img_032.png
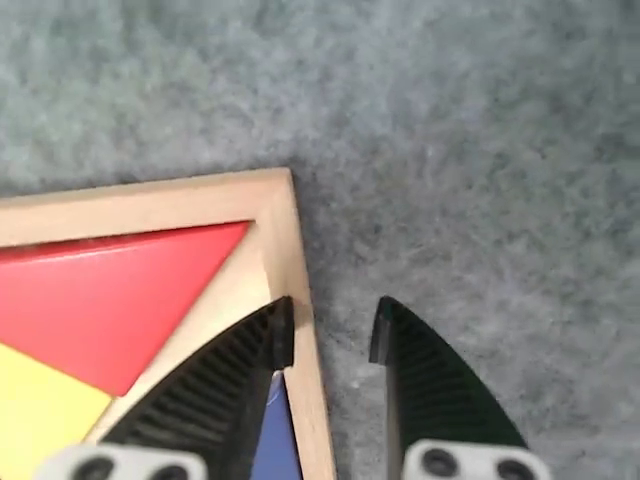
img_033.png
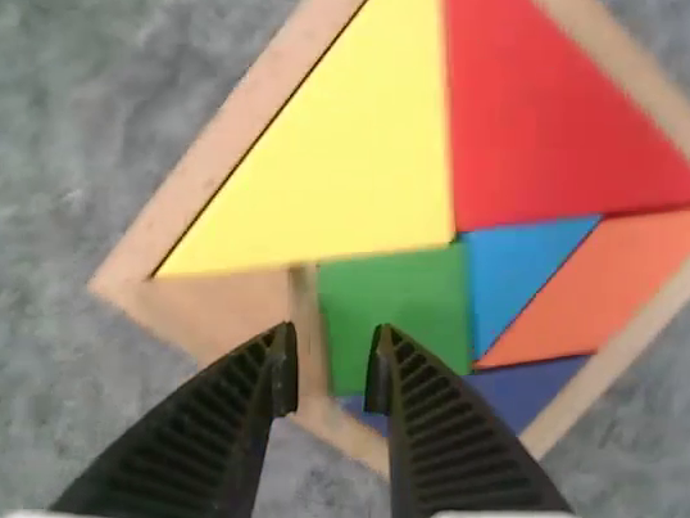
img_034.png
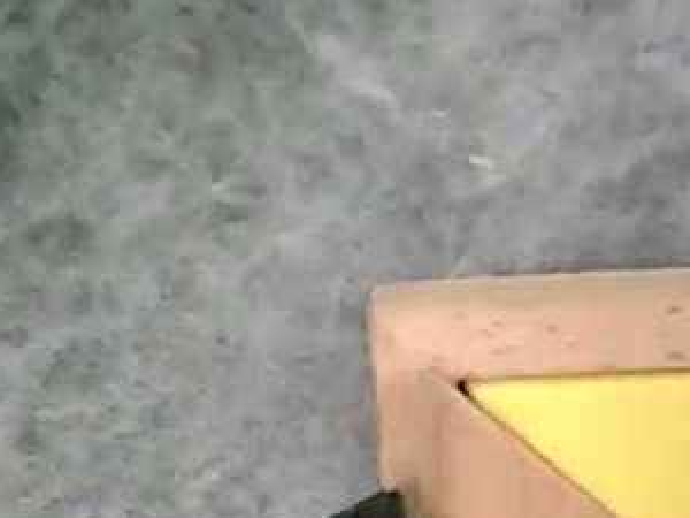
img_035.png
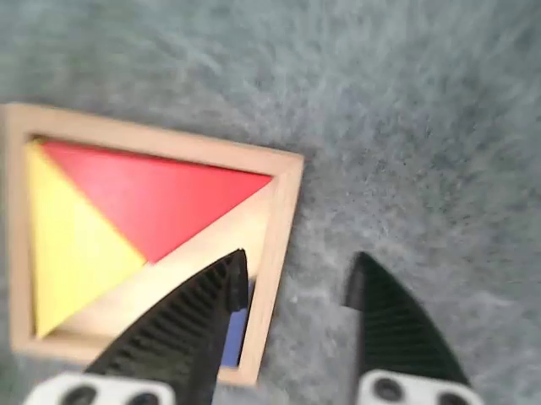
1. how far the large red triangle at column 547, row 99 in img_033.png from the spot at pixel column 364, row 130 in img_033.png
4.8 cm
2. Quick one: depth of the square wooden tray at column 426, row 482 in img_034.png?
The square wooden tray at column 426, row 482 in img_034.png sits about 13.6 cm away.
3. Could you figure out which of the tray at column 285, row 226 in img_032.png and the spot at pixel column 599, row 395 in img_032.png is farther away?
That's the spot at pixel column 599, row 395 in img_032.png.
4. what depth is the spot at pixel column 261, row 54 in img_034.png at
Around 12.3 cm.
